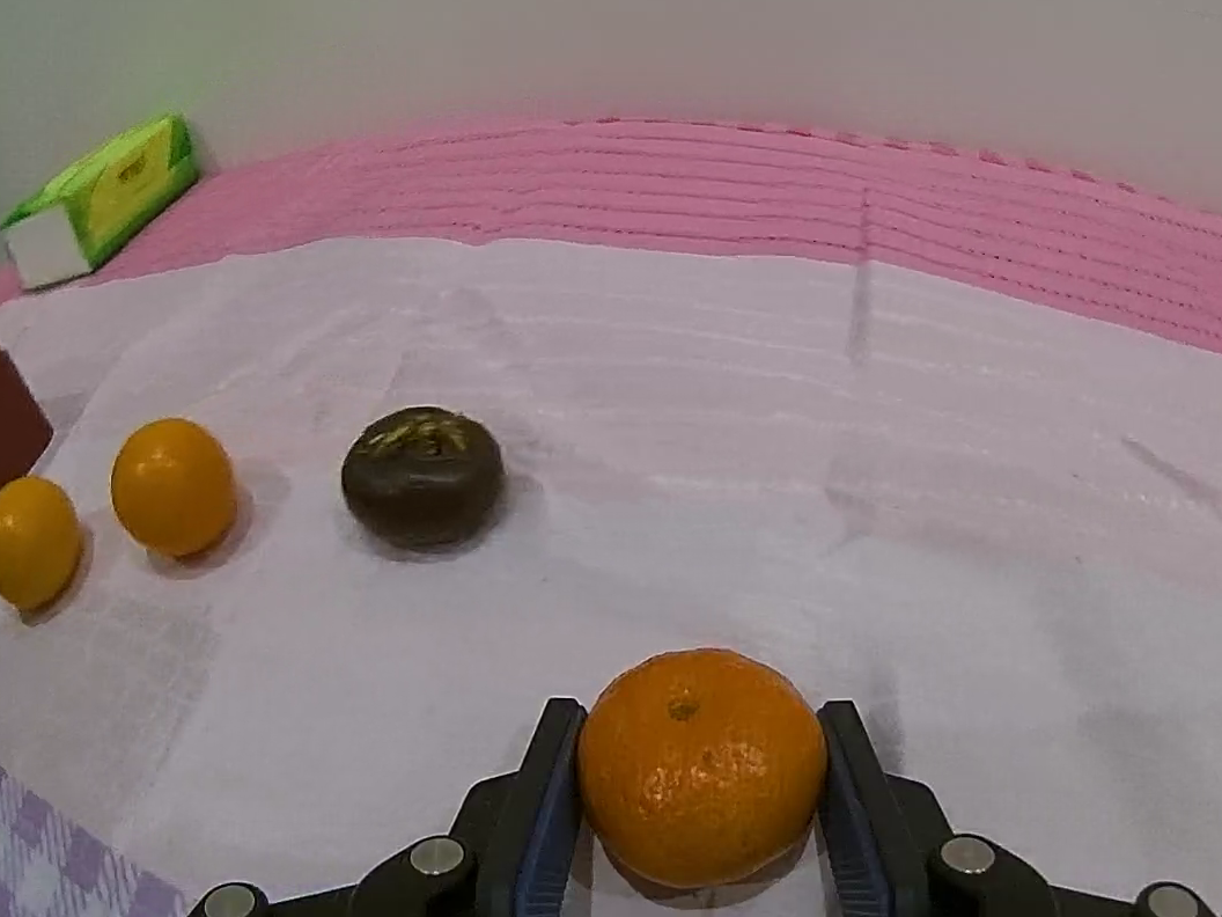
distance from camera to the mandarin at (702,772) = 9.3 centimetres
the mandarin at (702,772) est. width = 3.6 centimetres
camera proximity the mangosteen at (420,481) vs the tablecloth at (934,471) = the mangosteen
